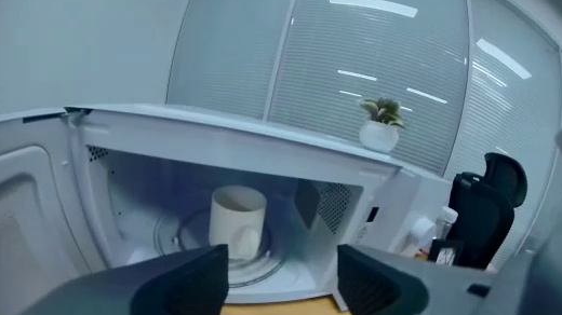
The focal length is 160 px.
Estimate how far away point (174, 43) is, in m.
1.10
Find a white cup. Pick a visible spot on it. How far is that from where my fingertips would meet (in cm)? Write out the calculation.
Where the fingertips would meet: pixel (299, 240), depth ≈ 11.0 cm
White cup: pixel (230, 230), depth ≈ 20.1 cm
Forward = object depth - fingertip depth = 20.1 - 11.0 = 9.1 cm
Right of the fingertips ≈ -8.5 cm
Down from the fingertips ≈ 3.2 cm
Total distance = sqrt(forward^2 + right^2 + down^2) = sqrt(9.1^2 + (-8.5)^2 + 3.2^2) = 12.9 cm
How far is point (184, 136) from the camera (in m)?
0.11
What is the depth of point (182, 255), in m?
0.07
